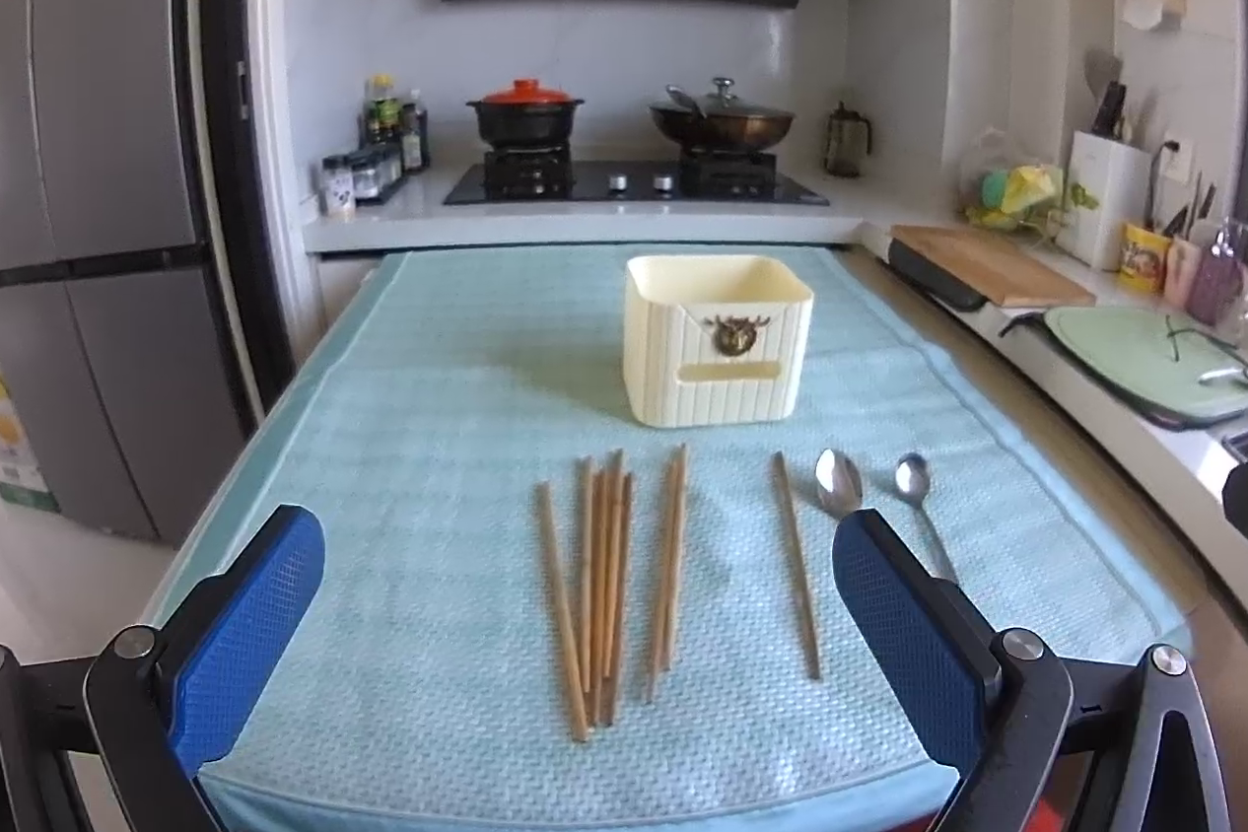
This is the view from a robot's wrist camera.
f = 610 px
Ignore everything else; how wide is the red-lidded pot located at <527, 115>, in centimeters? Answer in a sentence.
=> The red-lidded pot located at <527, 115> is roughly 20.3 centimeters across.
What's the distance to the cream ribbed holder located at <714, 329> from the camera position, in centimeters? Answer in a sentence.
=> The depth of the cream ribbed holder located at <714, 329> is 51.3 centimeters.
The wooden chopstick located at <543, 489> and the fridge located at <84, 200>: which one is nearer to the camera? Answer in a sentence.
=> Between the fridge located at <84, 200> and the wooden chopstick located at <543, 489>, the nearer to the camera turns out to be the wooden chopstick.
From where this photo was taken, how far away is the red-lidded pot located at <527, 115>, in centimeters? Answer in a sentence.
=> From the viewpoint of this photo, the red-lidded pot located at <527, 115> is 117.5 centimeters away.
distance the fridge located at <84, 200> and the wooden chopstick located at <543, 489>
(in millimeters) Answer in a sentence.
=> The vector from the fridge located at <84, 200> to the wooden chopstick located at <543, 489> has a length of 1119 millimeters.
